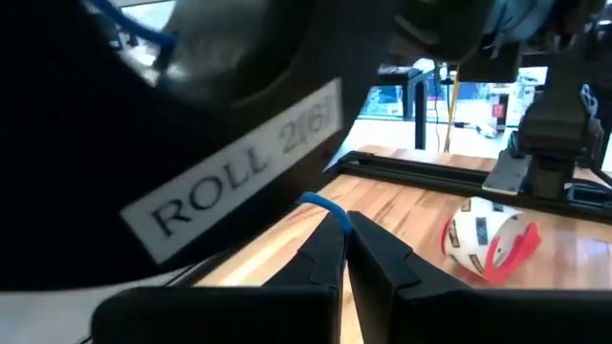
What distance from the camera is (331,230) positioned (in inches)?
3.39

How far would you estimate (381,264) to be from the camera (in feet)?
0.218

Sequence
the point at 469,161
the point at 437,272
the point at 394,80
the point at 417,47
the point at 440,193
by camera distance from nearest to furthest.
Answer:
the point at 437,272, the point at 417,47, the point at 440,193, the point at 469,161, the point at 394,80

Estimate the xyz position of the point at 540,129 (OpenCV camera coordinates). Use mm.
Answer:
(313, -61, 413)

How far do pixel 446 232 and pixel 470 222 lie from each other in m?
0.032

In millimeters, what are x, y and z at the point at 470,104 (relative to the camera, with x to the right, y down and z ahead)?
(1616, -700, 3059)

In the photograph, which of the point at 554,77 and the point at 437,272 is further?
the point at 554,77

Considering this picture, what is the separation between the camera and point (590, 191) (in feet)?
1.490

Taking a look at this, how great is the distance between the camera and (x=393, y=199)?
0.559 metres

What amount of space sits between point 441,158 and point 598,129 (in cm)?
28.2

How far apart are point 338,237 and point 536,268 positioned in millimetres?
403

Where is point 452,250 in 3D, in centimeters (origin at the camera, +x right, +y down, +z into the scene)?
(16.6, 8.7, 35.3)

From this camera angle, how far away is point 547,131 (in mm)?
409

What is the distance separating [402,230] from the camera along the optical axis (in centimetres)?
47.2

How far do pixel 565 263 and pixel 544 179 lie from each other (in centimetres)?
13.3

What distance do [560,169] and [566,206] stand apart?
55 millimetres

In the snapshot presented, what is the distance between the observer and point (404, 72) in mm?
1743

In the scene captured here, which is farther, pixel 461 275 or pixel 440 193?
pixel 440 193

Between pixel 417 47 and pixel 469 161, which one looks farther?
pixel 469 161

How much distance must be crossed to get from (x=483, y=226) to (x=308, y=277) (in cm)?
32.7

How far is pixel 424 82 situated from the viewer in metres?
1.884

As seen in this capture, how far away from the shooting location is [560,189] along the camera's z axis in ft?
1.465

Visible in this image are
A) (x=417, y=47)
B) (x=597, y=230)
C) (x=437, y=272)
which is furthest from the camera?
(x=597, y=230)
